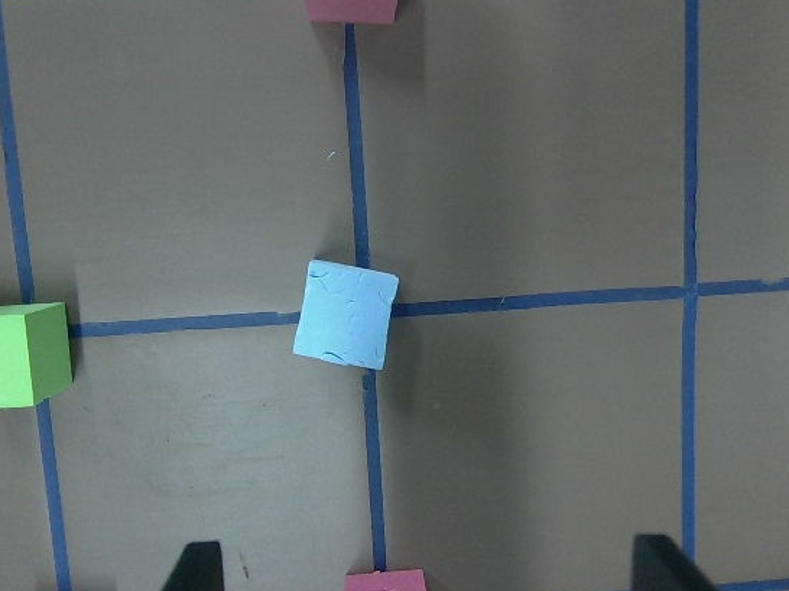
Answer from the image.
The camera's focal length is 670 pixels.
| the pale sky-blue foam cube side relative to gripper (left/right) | left |
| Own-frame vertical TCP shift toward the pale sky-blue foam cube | up |
